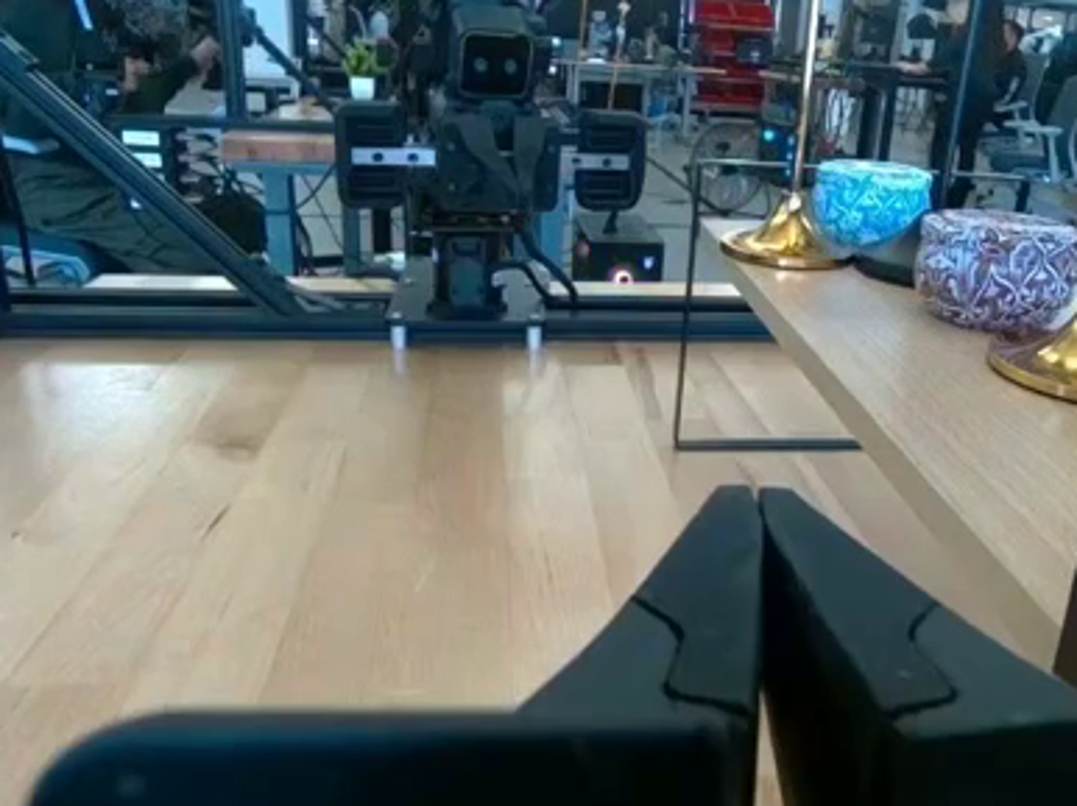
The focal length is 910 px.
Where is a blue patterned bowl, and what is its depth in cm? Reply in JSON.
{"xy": [869, 196], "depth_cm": 45.3}
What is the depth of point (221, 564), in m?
0.422
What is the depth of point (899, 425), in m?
0.254
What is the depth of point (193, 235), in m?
0.677
